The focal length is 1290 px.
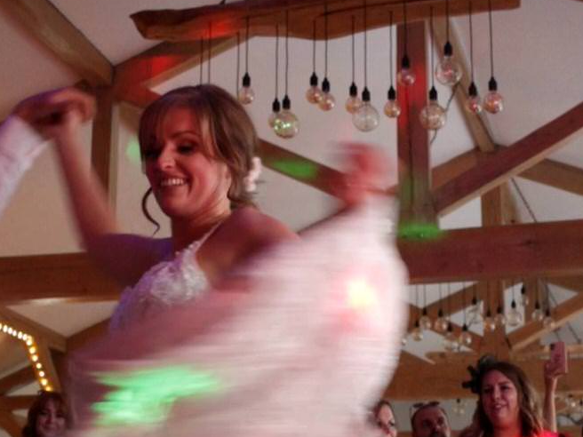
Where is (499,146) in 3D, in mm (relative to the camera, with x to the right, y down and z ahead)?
(1909, -658, 11911)

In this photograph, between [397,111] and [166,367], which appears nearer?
[166,367]

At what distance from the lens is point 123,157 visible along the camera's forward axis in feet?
29.7

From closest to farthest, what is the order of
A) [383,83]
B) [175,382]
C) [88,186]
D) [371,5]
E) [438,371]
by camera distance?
[175,382] < [88,186] < [371,5] < [383,83] < [438,371]

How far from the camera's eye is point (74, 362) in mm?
1615

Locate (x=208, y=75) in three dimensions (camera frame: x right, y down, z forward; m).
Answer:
(-0.58, -0.99, 9.16)

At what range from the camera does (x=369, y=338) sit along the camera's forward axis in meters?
1.58

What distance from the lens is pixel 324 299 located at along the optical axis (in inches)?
60.7

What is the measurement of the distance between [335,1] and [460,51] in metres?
3.70

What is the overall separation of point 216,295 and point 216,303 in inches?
0.6

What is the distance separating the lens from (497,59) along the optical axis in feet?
30.6

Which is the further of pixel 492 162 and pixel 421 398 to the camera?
pixel 421 398

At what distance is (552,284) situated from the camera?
15.1m

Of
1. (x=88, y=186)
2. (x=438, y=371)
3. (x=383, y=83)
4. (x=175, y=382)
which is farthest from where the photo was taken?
(x=438, y=371)

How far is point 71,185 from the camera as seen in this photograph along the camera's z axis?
6.90 ft

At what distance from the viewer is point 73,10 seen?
325 inches

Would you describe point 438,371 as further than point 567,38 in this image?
Yes

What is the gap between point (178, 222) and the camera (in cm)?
179

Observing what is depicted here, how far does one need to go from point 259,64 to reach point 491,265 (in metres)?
2.63

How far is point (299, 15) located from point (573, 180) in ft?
18.5

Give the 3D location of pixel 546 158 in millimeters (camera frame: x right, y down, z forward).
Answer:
(2211, -516, 11279)

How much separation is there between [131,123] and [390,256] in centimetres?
761

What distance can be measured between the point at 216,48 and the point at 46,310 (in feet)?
17.6
